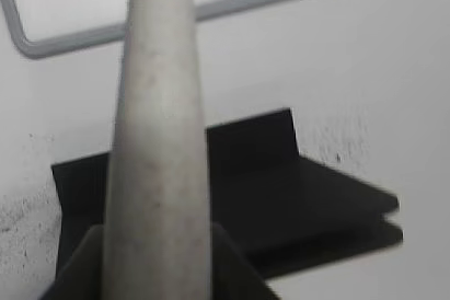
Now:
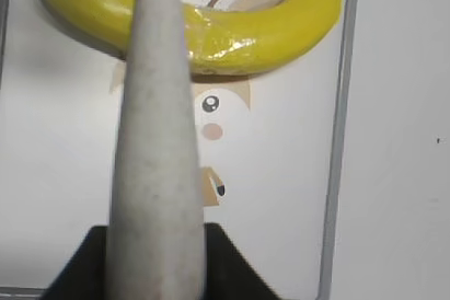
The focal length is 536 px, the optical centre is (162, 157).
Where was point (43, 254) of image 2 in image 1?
[75, 3]
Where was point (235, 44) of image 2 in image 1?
out of view
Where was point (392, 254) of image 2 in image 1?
out of view
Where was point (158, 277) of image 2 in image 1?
moved
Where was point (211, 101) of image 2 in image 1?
out of view
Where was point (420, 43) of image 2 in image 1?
out of view
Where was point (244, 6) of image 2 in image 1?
out of view
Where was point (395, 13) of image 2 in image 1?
out of view
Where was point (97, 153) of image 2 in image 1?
out of view
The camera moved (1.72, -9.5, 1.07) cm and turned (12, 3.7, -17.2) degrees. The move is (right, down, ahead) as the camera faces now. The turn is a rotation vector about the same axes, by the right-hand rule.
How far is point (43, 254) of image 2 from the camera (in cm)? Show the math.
Same point in image 1: (75, 3)
Lens distortion: small
Without the rotation = (75, 3) rotated by (-12, -3.7, 17.2) degrees = (76, 94)
Shift in y = 94 - 254 = -160 px
Pixels from centre = 94 - 157 = -63 px
Depth = (focal length · move down - pixels from centre · move ahead) / shift = (536 · (-9.5) - (-63) · 1.07) / (-160) = (-5092 - (-67.41)) / (-160) = -5024.59 / (-160) = 31.4 cm
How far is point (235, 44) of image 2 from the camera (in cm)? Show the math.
Same point in image 1: out of view, so can't triangulate
Estimated depth ≈ 29.9 cm
